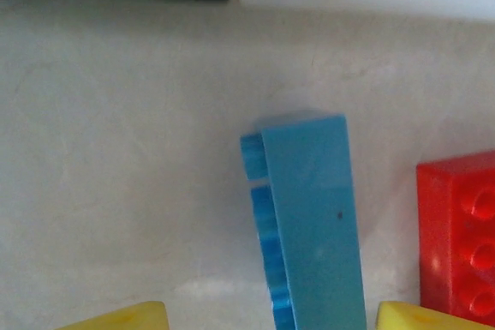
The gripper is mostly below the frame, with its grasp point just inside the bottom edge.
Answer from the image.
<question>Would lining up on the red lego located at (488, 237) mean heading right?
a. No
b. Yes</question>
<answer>b</answer>
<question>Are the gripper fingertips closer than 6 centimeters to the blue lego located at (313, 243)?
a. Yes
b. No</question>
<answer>a</answer>
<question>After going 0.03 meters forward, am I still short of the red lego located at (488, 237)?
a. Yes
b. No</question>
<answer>b</answer>
